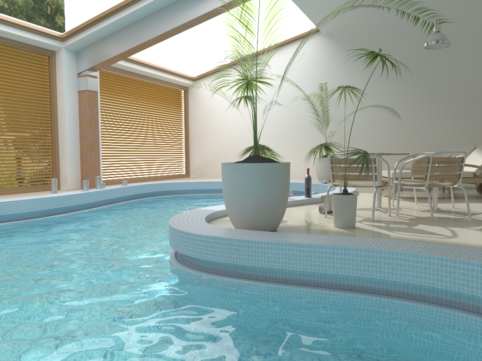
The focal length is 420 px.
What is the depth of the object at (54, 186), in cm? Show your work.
Endpoints: (53, 178), (54, 193)
Real size ≈ 28.9 cm
Size in the image = √((54 - 53)² + (193 - 178)²) = 15 px
Depth = focal length × real size / size in the image = 420 × 28.9 / 15 = 809.2 cm
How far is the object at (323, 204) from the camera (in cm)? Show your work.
Endpoints: (324, 195), (324, 213)
Real size ≈ 22.8 cm
Size in the image = 213 - 195 = 18 px
Depth = focal length × real size / size in the image = 420 × 22.8 / 18 = 532.0 cm
